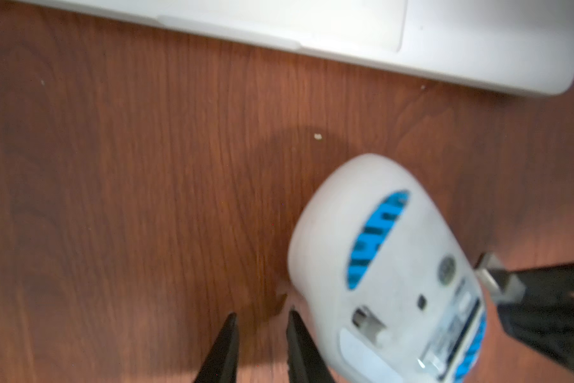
The photo places the laptop at a depth of 95 millimetres.
You point straight at the laptop after moving 105 millimetres to the right and 101 millimetres up.
